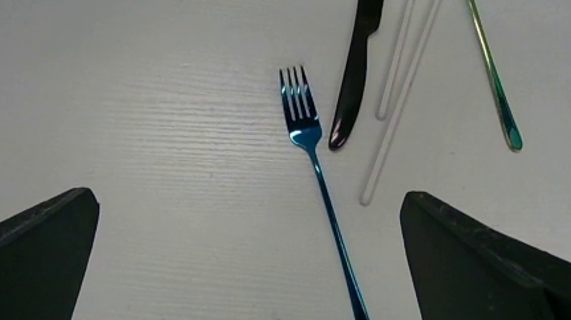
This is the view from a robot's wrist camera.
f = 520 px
Was the camera aimed too far right to have the slim green iridescent handle centred? no
Suppose a robot must pull the slim green iridescent handle, not push it, so it lines up with the image centre. Which side of the slim green iridescent handle should the gripper hold, left or right? left
